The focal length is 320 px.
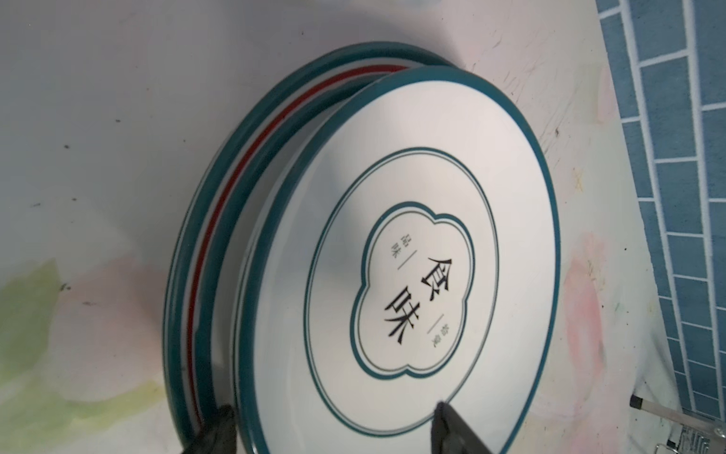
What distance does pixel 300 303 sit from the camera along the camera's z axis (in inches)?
4.30

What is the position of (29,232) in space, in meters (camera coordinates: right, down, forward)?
(-0.096, 0.001, 0.083)

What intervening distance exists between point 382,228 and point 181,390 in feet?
0.298

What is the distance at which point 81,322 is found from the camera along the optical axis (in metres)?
0.091

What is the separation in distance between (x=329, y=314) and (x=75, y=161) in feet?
0.311

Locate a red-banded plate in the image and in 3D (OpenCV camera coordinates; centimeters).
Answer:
(228, 199), at (-4.3, -0.8, 9.7)

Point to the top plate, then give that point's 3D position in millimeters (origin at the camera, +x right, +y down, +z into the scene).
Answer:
(406, 268), at (19, 19, 151)

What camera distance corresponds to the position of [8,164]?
7.9 cm

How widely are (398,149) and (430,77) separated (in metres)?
0.029

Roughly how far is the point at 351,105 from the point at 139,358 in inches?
4.28

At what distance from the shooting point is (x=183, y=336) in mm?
92

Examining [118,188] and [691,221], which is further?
[691,221]

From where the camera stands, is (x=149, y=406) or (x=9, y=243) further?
(x=149, y=406)

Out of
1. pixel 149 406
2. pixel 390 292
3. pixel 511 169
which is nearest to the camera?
pixel 149 406

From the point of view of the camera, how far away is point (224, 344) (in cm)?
9.7

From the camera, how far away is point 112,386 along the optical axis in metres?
0.098

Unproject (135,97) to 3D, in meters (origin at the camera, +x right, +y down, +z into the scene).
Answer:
(-0.074, -0.039, 0.097)

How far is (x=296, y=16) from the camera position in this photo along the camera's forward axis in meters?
0.130

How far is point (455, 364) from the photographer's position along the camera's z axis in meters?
0.177
